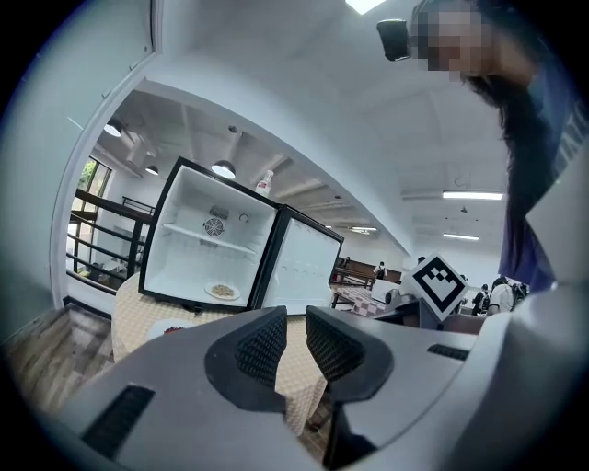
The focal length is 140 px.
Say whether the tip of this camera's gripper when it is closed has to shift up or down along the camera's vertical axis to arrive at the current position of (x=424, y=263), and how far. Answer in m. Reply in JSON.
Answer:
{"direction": "up", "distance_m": 0.021}

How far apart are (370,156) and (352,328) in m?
3.12

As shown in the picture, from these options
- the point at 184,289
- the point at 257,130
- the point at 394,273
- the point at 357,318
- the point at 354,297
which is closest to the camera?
the point at 357,318

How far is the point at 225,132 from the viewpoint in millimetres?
2486

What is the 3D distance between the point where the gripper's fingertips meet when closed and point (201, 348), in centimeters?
8.2

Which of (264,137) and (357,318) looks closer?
(357,318)

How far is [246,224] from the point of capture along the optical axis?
2.286 ft

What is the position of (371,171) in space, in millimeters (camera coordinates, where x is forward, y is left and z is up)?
(2391, -1478, 1285)

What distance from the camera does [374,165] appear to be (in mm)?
2419

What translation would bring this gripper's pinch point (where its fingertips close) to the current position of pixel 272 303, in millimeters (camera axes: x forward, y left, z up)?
(386, 95, -199)

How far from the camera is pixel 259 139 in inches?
54.36

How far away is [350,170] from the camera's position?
2030 mm

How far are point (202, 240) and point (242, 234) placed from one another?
196 millimetres

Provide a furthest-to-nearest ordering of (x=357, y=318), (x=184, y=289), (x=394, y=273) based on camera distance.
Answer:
(x=394, y=273), (x=184, y=289), (x=357, y=318)

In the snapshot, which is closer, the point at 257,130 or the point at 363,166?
the point at 257,130

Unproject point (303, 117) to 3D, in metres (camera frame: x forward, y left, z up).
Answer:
(1.482, -0.095, 1.559)

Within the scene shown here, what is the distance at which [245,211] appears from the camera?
2.202 feet

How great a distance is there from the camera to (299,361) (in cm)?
35.4

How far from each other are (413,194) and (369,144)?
6.788 feet

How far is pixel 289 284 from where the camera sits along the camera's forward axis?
573mm

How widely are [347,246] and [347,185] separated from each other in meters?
3.83

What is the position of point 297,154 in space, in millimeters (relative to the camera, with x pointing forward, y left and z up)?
(1514, -22, 988)

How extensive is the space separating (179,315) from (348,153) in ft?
8.58

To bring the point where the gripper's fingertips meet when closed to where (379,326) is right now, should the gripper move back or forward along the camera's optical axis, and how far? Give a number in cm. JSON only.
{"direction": "back", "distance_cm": 4.4}

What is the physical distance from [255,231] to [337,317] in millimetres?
599

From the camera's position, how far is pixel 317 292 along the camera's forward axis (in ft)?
2.19

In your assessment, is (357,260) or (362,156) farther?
(357,260)
